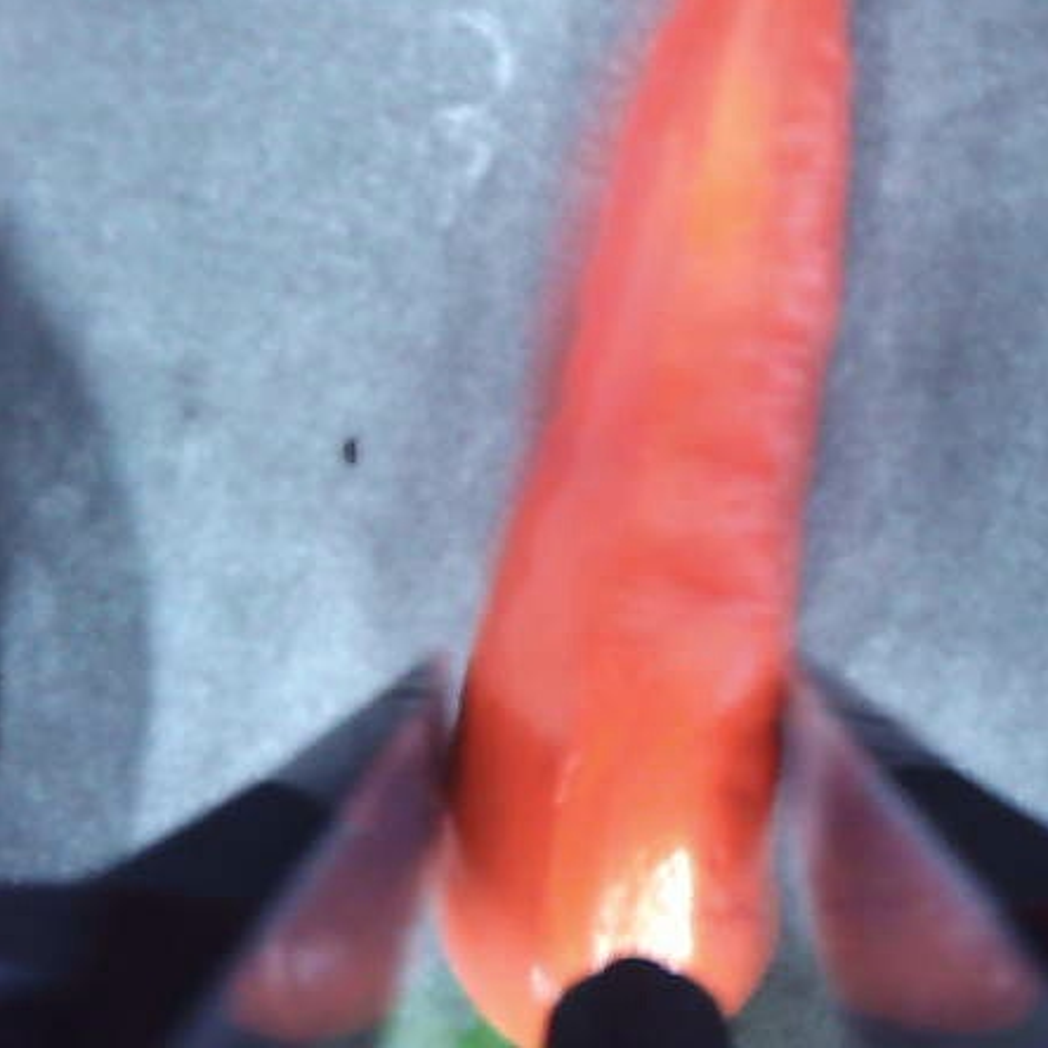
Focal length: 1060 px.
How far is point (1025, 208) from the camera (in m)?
0.14
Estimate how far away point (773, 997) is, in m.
0.15
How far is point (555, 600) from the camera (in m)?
0.12
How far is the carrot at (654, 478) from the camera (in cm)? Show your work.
Real size ≈ 3.2 cm
Edge pixels: (529, 466), (804, 494)
Size in the image = sqrt((804 - 529)^2 + (494 - 466)^2) = 276 px
Depth = focal length * real size / size in the image = 1060 * 3.2 / 276 = 12.3 cm
